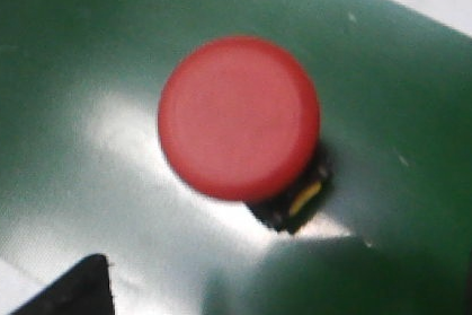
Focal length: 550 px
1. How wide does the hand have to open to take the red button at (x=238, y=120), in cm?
3.6 cm
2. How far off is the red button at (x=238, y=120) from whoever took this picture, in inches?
4.7 in
